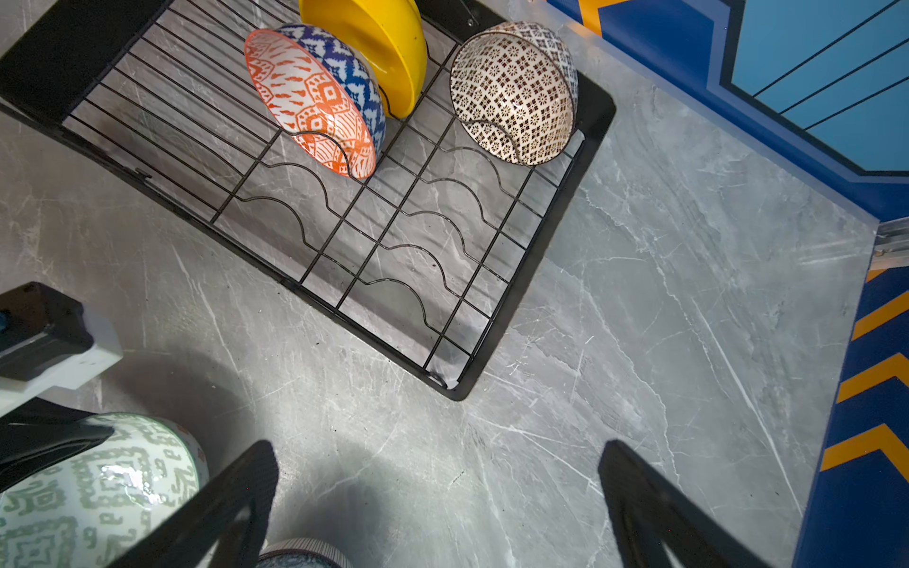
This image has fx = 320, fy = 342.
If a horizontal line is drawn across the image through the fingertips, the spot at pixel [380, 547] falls below it.
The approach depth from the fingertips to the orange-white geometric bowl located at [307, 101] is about 0.265 metres.
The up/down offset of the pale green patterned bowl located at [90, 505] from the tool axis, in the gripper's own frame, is 0.170 metres down.
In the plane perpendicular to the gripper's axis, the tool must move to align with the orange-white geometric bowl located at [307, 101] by 0.119 metres to the left and 0.089 metres up.
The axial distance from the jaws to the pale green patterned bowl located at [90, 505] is 0.084 metres.
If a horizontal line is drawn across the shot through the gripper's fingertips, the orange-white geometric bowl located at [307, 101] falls above it.
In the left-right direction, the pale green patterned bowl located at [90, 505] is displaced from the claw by 0.268 metres to the left.
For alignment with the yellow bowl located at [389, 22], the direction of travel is left.
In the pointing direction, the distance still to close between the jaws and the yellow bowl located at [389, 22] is 0.214 metres.
